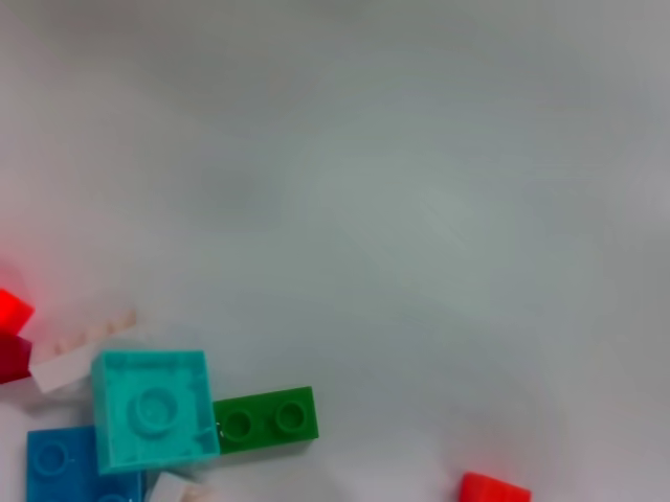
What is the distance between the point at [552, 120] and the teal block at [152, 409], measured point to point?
175 millimeters
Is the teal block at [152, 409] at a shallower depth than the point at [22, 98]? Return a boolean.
true
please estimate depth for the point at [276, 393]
194 millimeters
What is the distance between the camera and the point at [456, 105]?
239 millimeters
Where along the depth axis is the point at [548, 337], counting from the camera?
220 millimeters
